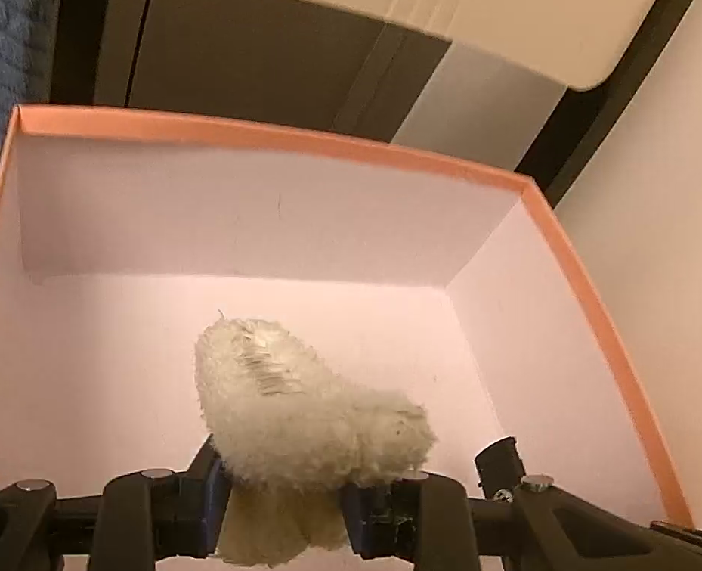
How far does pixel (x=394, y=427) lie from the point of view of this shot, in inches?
4.3in
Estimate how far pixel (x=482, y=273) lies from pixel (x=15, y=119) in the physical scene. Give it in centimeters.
31.6cm
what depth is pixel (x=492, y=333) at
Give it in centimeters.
39.7cm
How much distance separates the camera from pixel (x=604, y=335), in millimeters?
310mm
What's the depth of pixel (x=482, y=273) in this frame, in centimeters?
40.4cm
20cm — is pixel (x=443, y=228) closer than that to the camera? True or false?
False
